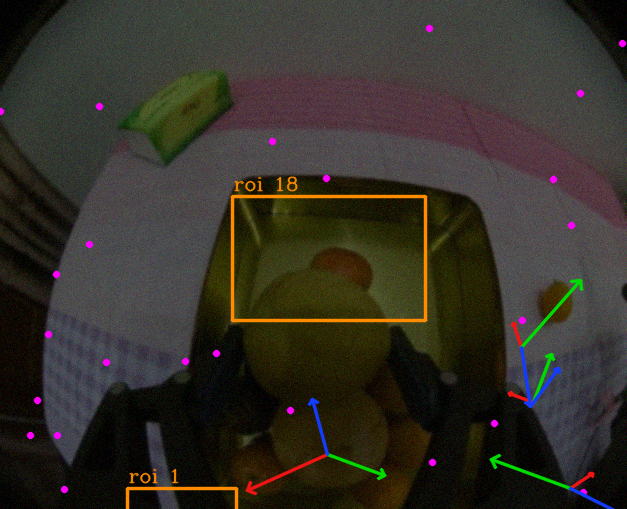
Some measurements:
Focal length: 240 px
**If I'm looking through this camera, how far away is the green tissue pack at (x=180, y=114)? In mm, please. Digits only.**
205

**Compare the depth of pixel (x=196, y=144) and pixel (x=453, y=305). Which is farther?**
pixel (x=196, y=144)

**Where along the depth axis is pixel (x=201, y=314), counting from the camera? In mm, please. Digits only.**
119

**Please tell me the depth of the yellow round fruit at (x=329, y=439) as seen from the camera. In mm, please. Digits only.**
94

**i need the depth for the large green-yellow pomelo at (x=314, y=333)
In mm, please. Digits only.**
83

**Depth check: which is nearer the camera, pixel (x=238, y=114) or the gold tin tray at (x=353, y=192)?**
gold tin tray at (x=353, y=192)

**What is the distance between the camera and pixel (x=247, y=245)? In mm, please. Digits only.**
180

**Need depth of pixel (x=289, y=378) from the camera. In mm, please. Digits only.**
83

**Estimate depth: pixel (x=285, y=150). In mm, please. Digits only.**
228

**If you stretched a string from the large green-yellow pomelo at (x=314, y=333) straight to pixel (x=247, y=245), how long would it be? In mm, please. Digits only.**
117

